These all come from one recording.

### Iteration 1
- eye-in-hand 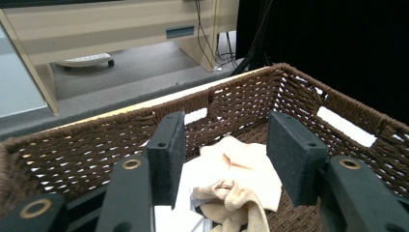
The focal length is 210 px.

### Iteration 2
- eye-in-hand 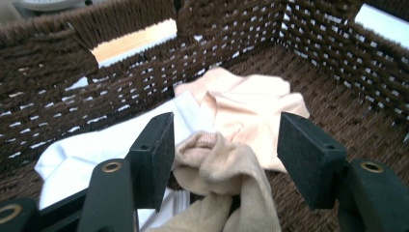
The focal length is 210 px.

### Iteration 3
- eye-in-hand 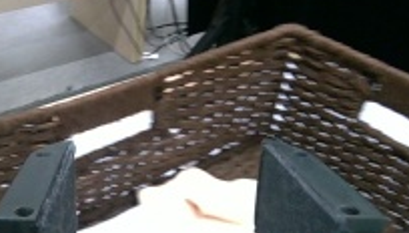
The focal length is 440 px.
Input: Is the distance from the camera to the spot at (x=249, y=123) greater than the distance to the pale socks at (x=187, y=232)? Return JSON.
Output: {"answer": true}
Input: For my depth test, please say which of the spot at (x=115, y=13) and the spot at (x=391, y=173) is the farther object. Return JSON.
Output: {"answer": "spot at (x=115, y=13)"}
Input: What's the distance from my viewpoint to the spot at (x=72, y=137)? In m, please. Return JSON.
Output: {"answer_m": 0.30}
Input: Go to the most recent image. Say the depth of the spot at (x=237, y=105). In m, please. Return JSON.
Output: {"answer_m": 0.40}
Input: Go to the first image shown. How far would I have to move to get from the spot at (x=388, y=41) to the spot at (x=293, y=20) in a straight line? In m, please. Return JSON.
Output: {"answer_m": 0.58}
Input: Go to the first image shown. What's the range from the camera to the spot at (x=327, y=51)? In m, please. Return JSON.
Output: {"answer_m": 1.25}
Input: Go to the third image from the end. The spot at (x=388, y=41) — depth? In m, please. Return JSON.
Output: {"answer_m": 0.98}
